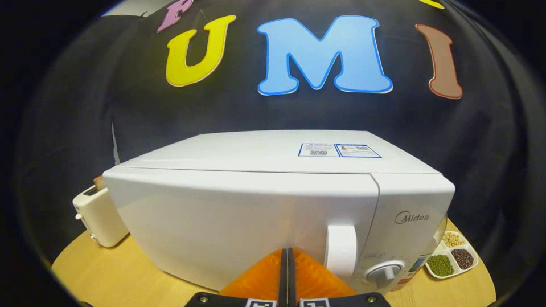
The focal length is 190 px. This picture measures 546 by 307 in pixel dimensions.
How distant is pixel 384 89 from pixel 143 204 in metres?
0.555

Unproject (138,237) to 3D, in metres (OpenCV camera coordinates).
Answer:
(-0.211, 0.133, 0.199)

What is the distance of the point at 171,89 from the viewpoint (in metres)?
0.590

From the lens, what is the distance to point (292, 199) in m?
0.112

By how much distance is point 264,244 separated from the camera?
132 millimetres

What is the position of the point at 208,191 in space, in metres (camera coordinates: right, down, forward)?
(-0.046, 0.029, 0.125)

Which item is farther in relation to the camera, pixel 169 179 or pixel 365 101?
pixel 365 101

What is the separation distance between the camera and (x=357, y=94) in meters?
0.432

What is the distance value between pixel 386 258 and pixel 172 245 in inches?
9.09

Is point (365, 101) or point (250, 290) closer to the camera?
point (250, 290)

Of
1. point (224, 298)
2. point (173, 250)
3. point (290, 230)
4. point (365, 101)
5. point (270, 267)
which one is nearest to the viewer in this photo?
point (224, 298)

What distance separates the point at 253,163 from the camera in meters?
0.154

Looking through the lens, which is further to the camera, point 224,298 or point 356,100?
point 356,100

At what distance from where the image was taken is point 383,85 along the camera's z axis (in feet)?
1.317

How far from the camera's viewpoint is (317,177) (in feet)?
0.394

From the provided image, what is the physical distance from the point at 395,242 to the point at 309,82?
1.528ft

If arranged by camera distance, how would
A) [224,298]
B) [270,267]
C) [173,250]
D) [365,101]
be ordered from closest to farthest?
[224,298] → [270,267] → [173,250] → [365,101]

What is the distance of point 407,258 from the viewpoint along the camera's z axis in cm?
11.0

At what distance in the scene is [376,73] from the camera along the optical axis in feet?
1.309

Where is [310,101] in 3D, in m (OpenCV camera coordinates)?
(0.095, -0.161, 0.477)

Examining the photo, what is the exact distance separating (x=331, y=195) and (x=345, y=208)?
0.015m

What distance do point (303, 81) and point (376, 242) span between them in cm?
46.9

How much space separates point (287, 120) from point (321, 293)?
47.9cm
